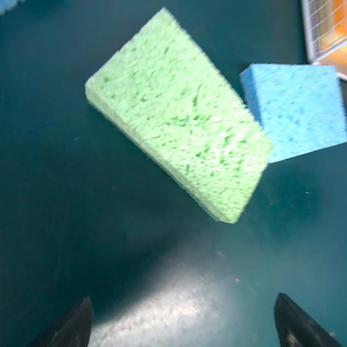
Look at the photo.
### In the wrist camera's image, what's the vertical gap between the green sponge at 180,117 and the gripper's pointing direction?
up by 7.1 centimeters

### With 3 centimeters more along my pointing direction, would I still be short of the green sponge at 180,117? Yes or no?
yes

